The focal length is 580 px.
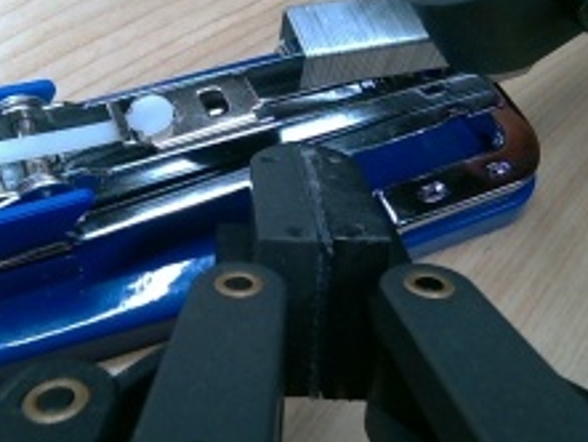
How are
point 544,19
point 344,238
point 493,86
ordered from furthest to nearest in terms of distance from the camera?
1. point 493,86
2. point 544,19
3. point 344,238

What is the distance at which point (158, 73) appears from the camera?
0.467ft

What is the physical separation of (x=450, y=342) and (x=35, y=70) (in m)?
0.123

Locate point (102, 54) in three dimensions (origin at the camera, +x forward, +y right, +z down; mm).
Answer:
(141, -49, -42)

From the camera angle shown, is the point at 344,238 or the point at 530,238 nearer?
the point at 344,238

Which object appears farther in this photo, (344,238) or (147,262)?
(147,262)

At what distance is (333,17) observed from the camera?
101mm

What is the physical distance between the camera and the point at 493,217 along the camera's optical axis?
0.434ft

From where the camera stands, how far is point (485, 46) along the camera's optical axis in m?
0.092

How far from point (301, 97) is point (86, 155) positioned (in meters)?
0.040

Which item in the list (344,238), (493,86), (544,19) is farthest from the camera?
(493,86)

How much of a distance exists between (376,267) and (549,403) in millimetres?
24

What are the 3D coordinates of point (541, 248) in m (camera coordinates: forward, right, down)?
(0.141, 0.057, 0.006)

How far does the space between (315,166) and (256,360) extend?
4.0 cm

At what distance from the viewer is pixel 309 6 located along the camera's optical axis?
3.98 inches

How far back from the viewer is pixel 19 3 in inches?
5.64

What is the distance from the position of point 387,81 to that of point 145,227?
5.8 centimetres

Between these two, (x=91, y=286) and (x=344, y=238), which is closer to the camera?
(x=344, y=238)

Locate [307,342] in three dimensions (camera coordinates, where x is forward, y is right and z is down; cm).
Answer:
(6.4, 0.1, 1.3)

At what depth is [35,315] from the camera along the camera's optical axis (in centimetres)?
9.4

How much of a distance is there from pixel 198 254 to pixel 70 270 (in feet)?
0.075

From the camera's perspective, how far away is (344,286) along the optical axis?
0.213 ft

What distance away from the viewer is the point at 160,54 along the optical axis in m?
0.146
